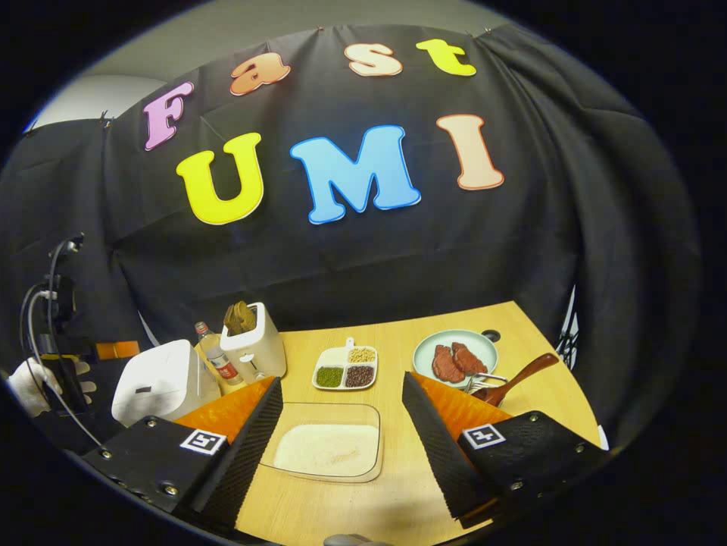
Estimate how far from the lens the spot at column 286, row 97 is. Answer: 569 millimetres
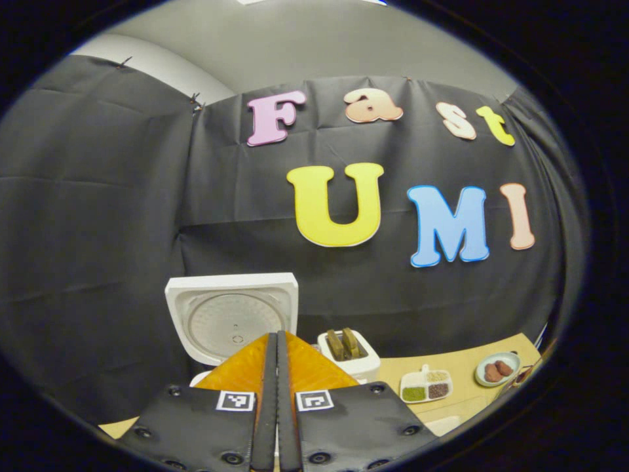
Estimate how far from the lens the spot at column 208, row 278 is. Answer: 343 millimetres
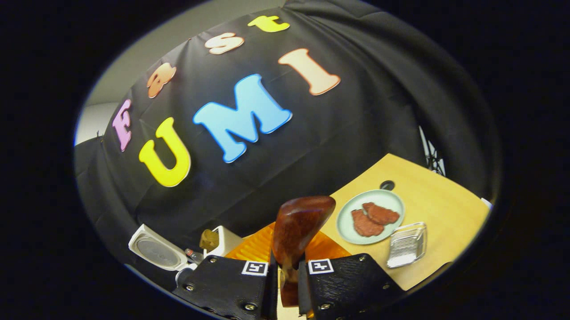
Estimate how far from the lens the spot at column 323, row 112 is. Answer: 572 millimetres
